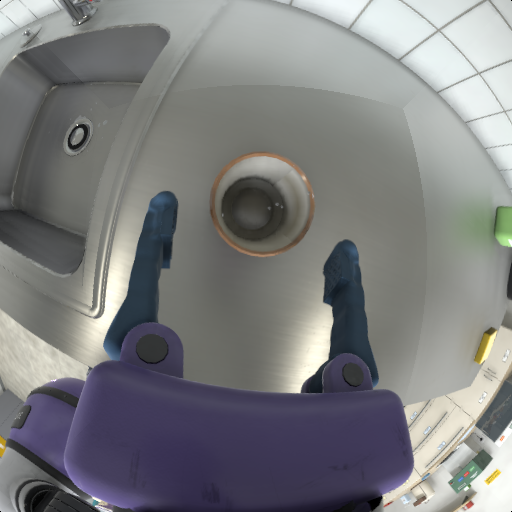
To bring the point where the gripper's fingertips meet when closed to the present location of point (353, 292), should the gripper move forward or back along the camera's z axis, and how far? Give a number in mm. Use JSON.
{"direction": "back", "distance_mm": 35}

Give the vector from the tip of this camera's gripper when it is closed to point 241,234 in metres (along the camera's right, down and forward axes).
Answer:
(-0.015, -0.006, 0.074)

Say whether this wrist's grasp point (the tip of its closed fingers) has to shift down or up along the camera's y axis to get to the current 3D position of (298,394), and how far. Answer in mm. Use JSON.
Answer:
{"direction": "down", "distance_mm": 48}

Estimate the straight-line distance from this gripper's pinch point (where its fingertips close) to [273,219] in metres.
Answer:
0.084

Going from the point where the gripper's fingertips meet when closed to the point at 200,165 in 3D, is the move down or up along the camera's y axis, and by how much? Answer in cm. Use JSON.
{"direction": "up", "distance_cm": 7.8}

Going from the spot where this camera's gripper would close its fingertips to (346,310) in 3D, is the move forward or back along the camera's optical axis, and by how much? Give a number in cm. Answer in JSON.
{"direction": "back", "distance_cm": 4.2}

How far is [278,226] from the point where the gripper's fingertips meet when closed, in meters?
0.077

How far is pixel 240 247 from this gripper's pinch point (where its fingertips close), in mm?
16

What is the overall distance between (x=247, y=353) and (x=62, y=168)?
52.3cm

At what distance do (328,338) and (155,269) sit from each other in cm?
24.4

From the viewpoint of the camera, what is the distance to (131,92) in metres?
0.313

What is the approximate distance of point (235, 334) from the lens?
9.40 inches

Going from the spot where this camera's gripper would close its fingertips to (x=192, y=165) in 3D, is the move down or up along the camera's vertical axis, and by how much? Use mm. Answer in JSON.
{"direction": "up", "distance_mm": 78}

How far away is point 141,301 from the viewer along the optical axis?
64 mm

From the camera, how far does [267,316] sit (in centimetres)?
24.0

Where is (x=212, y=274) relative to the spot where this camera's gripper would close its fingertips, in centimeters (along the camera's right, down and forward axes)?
(-4.6, 3.4, 9.0)

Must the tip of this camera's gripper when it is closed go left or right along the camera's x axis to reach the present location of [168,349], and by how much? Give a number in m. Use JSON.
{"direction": "left", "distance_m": 0.025}

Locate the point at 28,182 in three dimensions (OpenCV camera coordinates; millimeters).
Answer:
(-560, -181, 301)

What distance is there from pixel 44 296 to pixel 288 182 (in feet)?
1.131

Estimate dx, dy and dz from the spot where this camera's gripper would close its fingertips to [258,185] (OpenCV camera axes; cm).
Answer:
(0.2, -5.5, 7.1)
